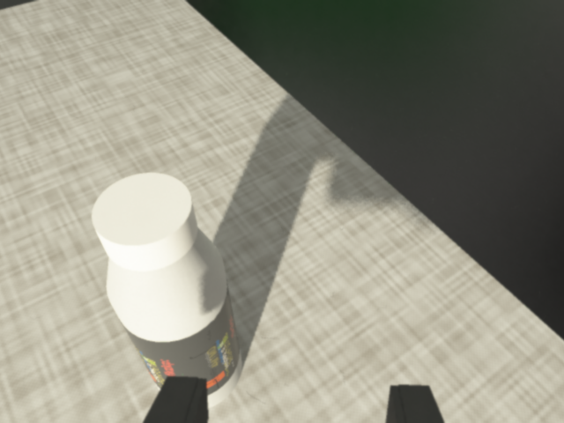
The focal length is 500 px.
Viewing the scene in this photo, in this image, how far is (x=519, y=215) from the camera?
1.169m

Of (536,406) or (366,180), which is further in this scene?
(366,180)

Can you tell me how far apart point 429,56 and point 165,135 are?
4.753ft

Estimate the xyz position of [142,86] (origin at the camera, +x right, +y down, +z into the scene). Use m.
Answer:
(-0.111, -0.099, 0.402)

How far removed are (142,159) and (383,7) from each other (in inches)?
67.50

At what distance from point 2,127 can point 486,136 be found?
4.143 ft

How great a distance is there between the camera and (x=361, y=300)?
10.73 inches

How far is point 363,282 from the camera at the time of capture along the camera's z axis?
280 millimetres

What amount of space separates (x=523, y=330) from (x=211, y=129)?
0.245 meters

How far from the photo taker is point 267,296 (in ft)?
0.904

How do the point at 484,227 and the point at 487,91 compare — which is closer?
the point at 484,227

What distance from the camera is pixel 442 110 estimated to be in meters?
1.431

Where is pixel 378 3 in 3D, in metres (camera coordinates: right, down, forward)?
(0.363, -0.780, 1.844)

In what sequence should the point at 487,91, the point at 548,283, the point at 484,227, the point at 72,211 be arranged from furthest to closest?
1. the point at 487,91
2. the point at 484,227
3. the point at 548,283
4. the point at 72,211

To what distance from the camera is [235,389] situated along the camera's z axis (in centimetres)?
24.2

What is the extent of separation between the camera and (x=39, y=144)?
0.359 m

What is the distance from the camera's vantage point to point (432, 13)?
5.895 ft

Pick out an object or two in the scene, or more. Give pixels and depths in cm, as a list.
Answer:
- bottle (168, 283): 16.4 cm
